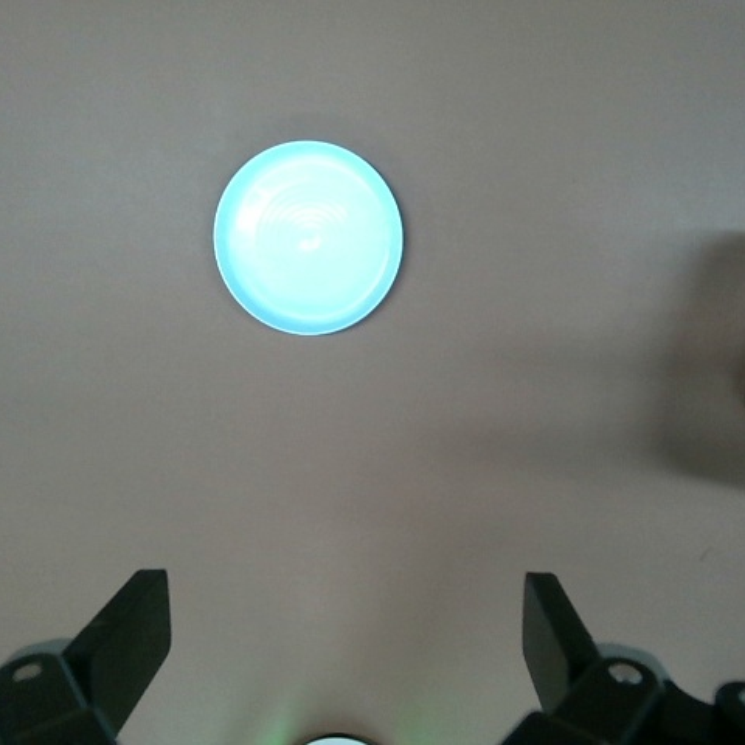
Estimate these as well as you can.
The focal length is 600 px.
**Could a parallel gripper set to 9 centimetres close around the light blue plate at (x=308, y=225)?**
No

**The light blue plate at (x=308, y=225) — depth in cm? Roughly is fine. Write numbers in words.**
Fifty-nine centimetres

